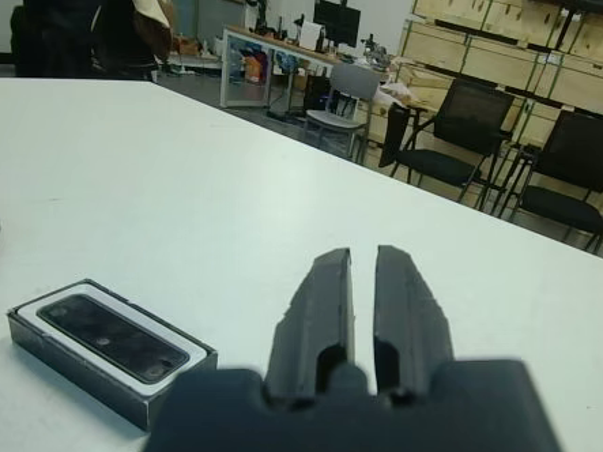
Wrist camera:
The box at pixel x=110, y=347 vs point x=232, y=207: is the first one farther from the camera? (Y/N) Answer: N
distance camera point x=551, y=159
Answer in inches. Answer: Around 82.2 inches
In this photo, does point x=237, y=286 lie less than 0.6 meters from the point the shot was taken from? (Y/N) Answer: Y
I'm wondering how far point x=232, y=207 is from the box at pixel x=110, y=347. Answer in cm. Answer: Around 25.6 centimeters
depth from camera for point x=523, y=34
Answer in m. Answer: Around 2.422 meters
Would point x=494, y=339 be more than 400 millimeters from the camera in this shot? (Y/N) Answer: N
